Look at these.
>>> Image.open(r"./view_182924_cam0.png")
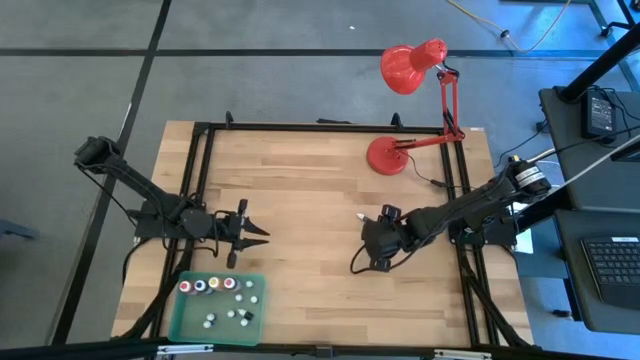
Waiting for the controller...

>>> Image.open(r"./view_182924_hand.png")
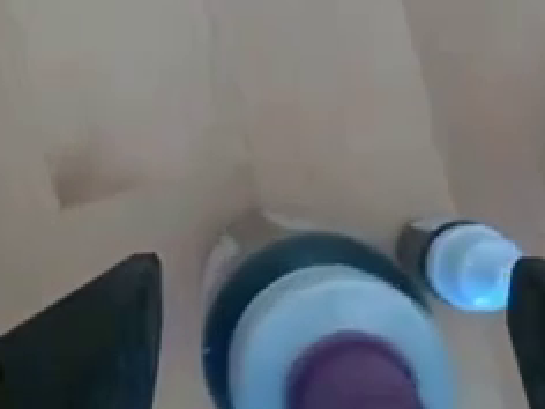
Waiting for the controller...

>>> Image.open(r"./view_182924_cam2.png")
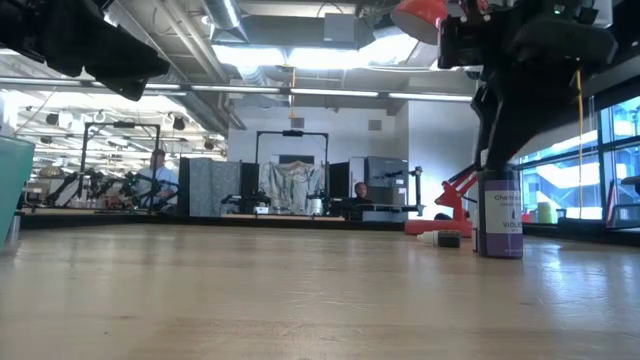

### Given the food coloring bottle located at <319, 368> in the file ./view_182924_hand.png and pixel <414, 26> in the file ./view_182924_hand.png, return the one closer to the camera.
The food coloring bottle located at <319, 368> in the file ./view_182924_hand.png

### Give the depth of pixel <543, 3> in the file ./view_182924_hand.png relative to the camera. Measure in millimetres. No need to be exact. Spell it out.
One hundred ninety millimetres

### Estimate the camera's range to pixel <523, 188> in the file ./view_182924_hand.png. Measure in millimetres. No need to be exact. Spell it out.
One hundred ninety-one millimetres

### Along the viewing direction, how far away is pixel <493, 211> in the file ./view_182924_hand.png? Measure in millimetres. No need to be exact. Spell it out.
One hundred ninety millimetres

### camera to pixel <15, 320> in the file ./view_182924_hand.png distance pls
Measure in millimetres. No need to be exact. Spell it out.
One hundred eighty millimetres

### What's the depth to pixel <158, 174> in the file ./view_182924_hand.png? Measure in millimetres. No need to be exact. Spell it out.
One hundred eighty-two millimetres

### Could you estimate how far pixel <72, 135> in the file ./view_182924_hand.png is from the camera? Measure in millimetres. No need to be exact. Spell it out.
One hundred seventy-nine millimetres

